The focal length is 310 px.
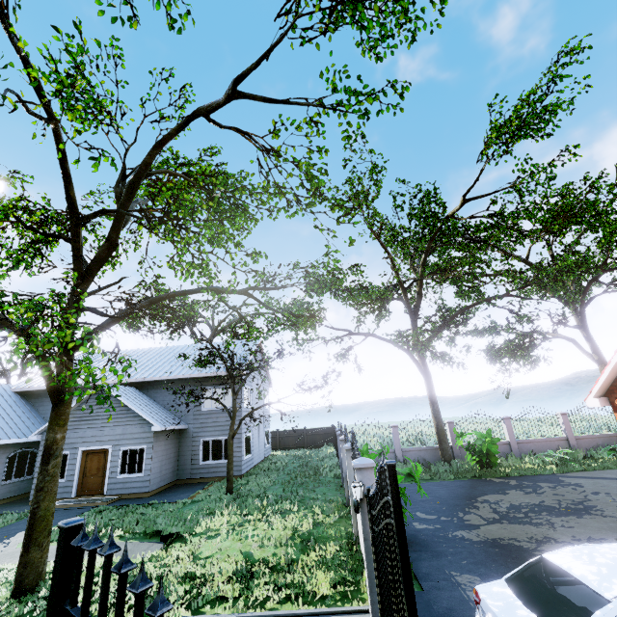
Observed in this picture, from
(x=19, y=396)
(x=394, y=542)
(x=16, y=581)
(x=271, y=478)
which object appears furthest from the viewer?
(x=19, y=396)

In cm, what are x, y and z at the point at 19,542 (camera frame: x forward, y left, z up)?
(1042, 975, -790)

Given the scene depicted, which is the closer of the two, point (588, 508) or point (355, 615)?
point (355, 615)

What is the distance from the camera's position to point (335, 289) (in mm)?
11016

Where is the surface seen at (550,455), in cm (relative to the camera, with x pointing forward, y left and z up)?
(1727, -1357, -823)

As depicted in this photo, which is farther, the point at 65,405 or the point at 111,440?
the point at 111,440

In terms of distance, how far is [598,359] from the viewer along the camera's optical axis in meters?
18.1

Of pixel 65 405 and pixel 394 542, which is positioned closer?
pixel 394 542

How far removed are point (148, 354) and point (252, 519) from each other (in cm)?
1789

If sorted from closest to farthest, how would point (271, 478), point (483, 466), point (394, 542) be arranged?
point (394, 542) → point (483, 466) → point (271, 478)

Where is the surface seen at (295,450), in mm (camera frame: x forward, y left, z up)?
(28766, 1214, -13259)

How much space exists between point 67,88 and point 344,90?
5243 mm

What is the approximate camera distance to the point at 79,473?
15594 mm

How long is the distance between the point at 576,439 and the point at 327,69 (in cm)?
2261

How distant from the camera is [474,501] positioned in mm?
11500

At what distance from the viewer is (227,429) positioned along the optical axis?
61.2ft

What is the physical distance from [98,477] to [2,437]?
18.6ft

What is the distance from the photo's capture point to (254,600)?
6.42m

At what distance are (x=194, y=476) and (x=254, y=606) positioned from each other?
532 inches

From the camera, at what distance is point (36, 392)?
65.6 ft

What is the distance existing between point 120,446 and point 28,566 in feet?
30.3

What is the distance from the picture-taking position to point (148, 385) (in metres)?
19.8

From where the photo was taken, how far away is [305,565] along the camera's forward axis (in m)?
7.09
